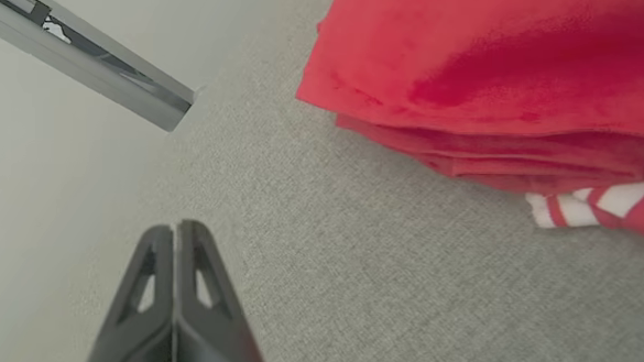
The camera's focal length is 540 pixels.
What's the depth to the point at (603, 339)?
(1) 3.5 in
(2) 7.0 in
(2)
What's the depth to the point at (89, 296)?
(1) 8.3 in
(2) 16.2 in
(2)
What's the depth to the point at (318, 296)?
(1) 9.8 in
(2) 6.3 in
(1)
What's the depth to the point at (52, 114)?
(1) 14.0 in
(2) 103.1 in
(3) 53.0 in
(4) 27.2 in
(4)
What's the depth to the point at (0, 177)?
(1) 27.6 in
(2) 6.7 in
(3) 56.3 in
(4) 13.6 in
(1)
